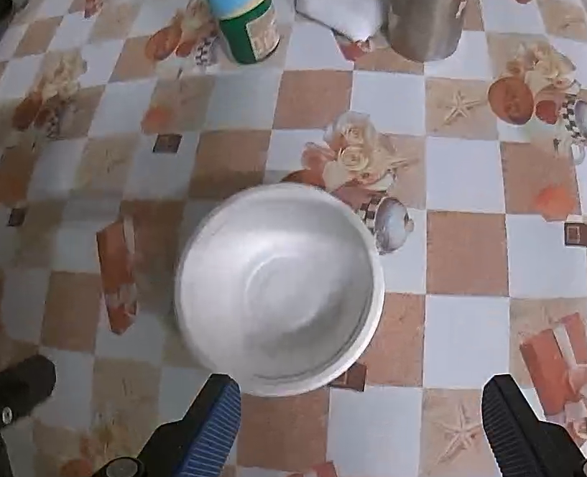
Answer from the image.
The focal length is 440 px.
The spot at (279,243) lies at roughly 0.31 meters from the camera.
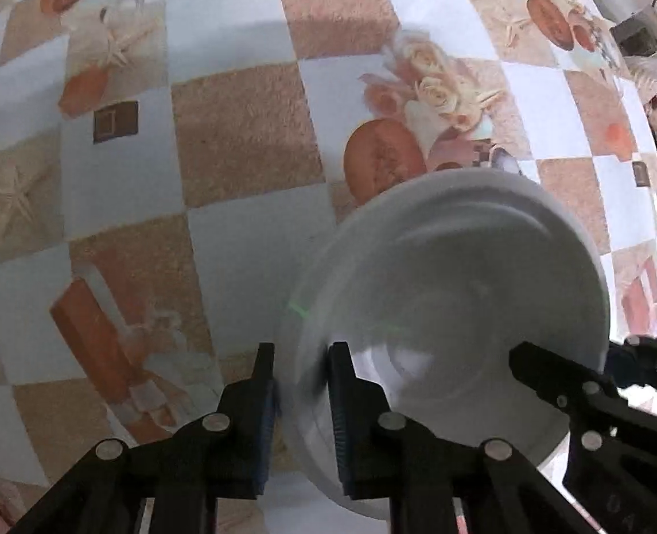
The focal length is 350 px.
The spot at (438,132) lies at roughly 0.16 meters from the camera.
